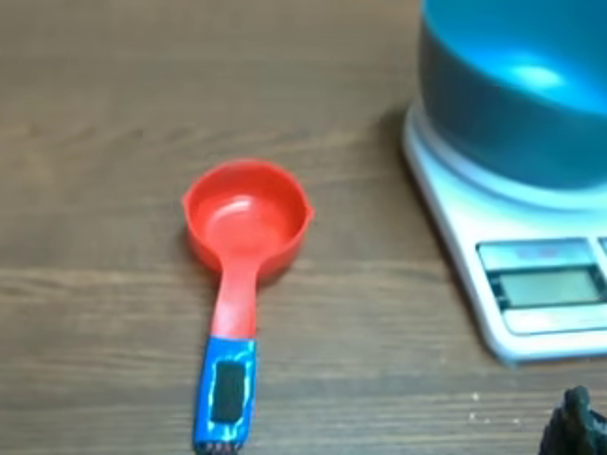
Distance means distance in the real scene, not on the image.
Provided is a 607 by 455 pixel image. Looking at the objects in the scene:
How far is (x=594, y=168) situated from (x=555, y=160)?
0.021 meters

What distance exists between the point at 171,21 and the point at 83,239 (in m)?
0.254

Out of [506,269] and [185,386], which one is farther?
[506,269]

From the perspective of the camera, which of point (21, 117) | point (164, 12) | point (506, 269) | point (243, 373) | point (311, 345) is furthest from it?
point (164, 12)

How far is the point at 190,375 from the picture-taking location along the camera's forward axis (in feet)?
0.911

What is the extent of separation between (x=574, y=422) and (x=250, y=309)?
200mm

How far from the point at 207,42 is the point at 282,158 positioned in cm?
15.3

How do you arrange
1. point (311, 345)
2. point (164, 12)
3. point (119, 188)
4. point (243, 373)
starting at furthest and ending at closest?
point (164, 12), point (119, 188), point (311, 345), point (243, 373)

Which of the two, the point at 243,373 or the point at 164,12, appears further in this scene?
the point at 164,12

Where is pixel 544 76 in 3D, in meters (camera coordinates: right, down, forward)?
(0.162, -0.102, 0.421)

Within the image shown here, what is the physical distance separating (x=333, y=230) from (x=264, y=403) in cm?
11.8

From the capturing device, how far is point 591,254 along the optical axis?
34.1cm

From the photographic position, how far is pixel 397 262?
1.132 feet

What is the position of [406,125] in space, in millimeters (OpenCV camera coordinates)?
(67, -67, 406)

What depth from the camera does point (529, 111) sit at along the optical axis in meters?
0.299

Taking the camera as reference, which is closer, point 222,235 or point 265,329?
point 265,329

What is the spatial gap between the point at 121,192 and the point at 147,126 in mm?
66

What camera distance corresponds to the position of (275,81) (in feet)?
1.504

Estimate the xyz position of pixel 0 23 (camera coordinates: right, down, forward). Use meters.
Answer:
(-0.242, -0.163, 0.468)

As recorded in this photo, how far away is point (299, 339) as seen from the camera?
0.300 metres

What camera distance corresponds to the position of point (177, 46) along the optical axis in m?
0.476

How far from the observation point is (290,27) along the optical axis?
1.711ft

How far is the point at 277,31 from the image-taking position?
1.684 ft
